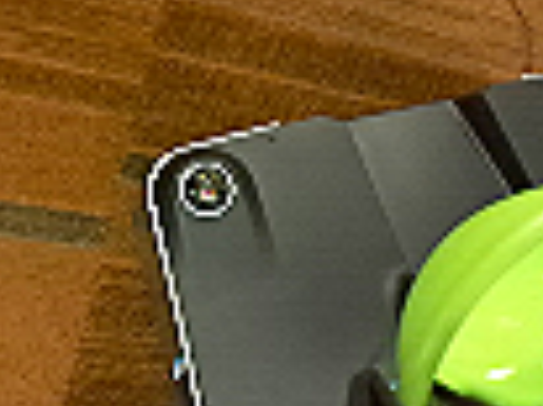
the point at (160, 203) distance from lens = 46.6 cm
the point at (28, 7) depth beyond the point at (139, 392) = 11.8 cm
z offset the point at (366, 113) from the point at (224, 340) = 41.5 cm
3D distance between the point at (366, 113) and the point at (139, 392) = 57.6 cm
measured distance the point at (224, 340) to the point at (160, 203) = 14.1 cm
